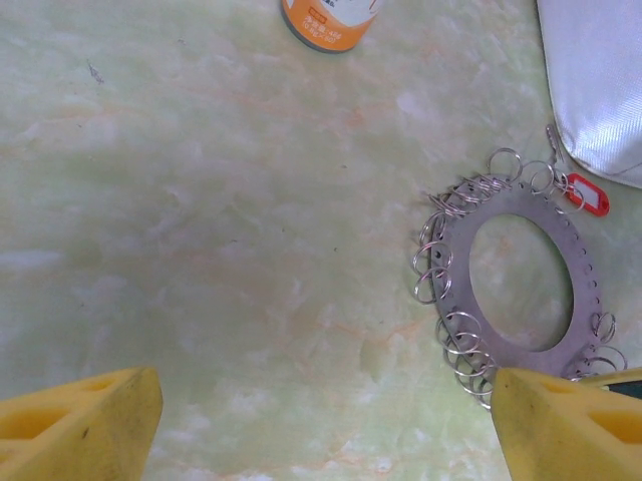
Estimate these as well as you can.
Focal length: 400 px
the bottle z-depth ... 20.9 centimetres
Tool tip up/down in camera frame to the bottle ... Up
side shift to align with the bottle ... 0.1 centimetres to the right
